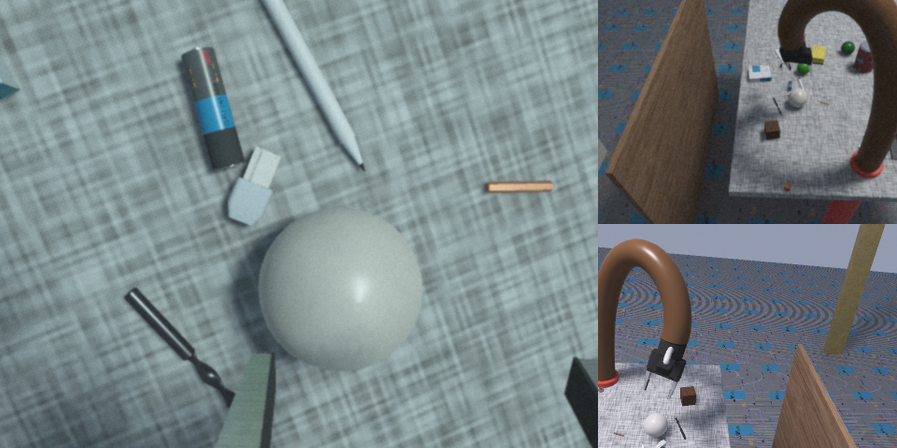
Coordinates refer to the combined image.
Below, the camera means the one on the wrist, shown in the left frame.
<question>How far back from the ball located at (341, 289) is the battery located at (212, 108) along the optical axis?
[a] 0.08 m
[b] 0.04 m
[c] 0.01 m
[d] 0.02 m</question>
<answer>b</answer>
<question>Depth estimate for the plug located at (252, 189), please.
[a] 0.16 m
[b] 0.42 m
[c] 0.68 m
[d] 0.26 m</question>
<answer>d</answer>
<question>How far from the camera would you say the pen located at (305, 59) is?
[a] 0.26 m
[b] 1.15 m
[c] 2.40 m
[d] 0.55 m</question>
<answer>a</answer>
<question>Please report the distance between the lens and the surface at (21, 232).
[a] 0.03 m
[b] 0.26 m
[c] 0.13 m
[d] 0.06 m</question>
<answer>b</answer>
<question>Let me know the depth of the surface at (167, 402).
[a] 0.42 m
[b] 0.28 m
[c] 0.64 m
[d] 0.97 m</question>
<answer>b</answer>
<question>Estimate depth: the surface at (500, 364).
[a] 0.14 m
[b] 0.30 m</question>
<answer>b</answer>
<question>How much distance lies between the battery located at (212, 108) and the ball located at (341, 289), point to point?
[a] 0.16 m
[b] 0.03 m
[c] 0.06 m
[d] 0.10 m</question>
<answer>d</answer>
